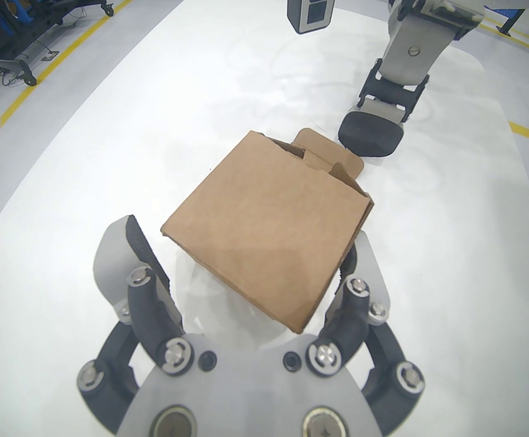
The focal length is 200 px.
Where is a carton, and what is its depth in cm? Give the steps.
Pixel: (269, 231)
Edges: (209, 174), (337, 269)
Size in the image = √((337 − 209)² + (269 − 174)²) = 159 px
Real size ≈ 8.2 cm
Depth = focal length × real size / size in the image = 200 × 8.2 / 159 = 10.3 cm
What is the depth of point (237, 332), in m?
0.148
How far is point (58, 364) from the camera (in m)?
0.132
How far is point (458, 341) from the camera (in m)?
0.150
